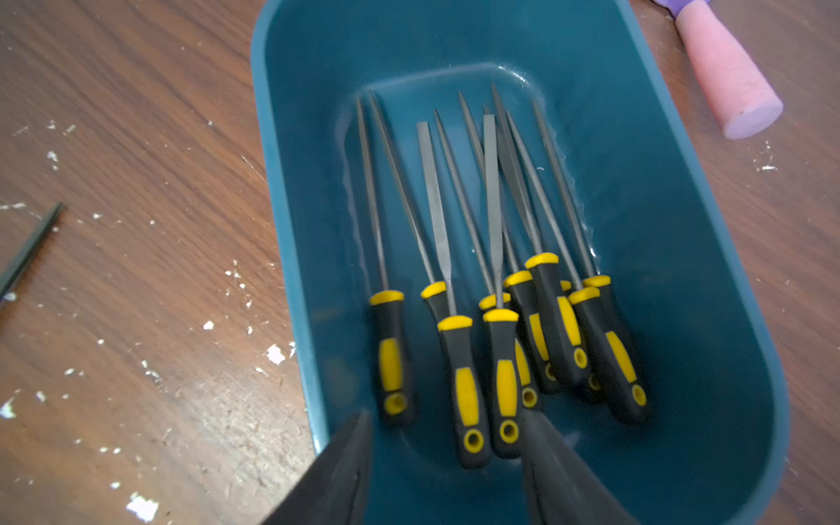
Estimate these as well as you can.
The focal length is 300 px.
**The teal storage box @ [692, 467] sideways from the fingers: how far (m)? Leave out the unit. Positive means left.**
-0.102

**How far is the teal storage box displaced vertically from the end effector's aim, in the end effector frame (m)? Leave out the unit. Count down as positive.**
0.035

